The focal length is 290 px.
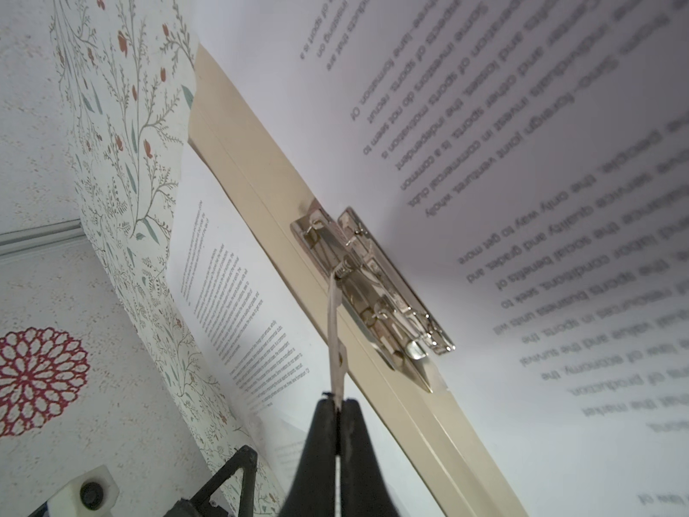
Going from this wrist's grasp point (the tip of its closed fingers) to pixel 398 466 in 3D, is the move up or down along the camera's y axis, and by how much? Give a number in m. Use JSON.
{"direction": "down", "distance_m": 0.063}

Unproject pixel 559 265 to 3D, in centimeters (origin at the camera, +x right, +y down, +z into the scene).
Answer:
(6.4, 0.2, 8.7)

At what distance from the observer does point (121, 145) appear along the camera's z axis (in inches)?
11.56

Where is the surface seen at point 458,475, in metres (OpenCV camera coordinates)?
(0.054, 0.097, 0.141)

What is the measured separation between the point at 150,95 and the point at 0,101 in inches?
14.91

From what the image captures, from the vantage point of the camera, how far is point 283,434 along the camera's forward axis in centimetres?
25.9

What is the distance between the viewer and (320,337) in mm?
177

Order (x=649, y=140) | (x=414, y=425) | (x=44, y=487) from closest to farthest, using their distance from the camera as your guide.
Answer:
(x=649, y=140), (x=414, y=425), (x=44, y=487)

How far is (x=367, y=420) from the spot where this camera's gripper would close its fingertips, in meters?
0.088

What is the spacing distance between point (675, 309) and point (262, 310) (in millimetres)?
199

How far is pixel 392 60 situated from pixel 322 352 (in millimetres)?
146

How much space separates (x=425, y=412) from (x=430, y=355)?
3.2cm

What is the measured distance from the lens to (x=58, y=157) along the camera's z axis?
49.5cm

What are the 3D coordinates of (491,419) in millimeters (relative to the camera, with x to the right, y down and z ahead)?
(59, 60, 119)

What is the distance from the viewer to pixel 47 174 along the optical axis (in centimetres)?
50.7

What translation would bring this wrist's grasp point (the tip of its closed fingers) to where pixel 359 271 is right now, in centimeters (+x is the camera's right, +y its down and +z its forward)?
(0.9, -4.3, 3.3)

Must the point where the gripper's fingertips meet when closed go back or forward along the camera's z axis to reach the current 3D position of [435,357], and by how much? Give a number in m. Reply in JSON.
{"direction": "forward", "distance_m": 0.031}

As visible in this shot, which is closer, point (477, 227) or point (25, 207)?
point (477, 227)

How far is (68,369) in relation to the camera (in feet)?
1.777

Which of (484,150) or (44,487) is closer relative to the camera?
(484,150)

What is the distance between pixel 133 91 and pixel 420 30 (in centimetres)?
25.6

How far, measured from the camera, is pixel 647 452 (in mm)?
89

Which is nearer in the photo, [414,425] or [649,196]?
[649,196]

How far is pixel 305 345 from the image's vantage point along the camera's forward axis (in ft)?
0.621

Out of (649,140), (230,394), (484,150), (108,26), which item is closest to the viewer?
(649,140)

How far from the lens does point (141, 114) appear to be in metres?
0.240

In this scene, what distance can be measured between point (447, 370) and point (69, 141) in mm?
598
